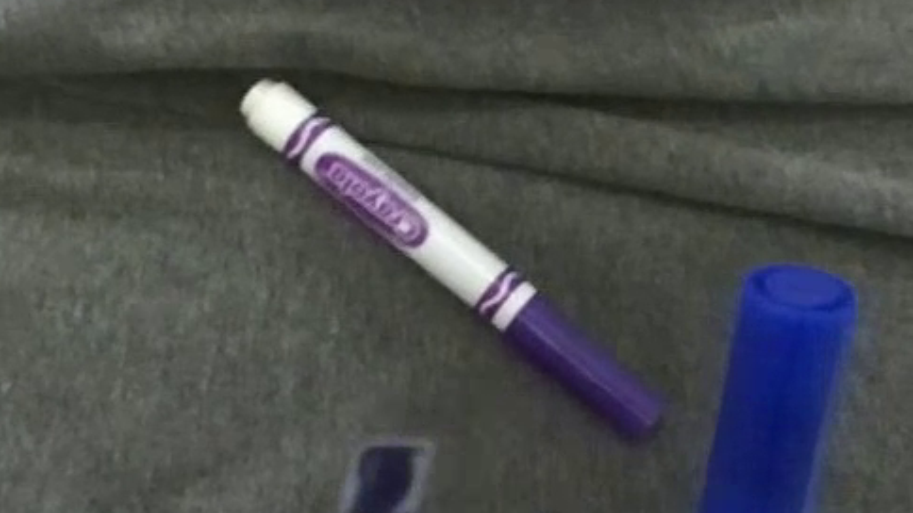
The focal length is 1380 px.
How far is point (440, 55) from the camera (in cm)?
37.0
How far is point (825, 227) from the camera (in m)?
0.391
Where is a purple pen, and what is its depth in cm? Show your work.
Location: (457, 261)
Endpoints: (250, 92), (655, 423)
Apparent span = √((655 − 250)² + (423 − 92)²) = 523 px
Physical span ≈ 13.7 cm
Depth = focal length × physical span / apparent span = 1380 × 13.7 / 523 = 36.1 cm
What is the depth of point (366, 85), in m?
0.376
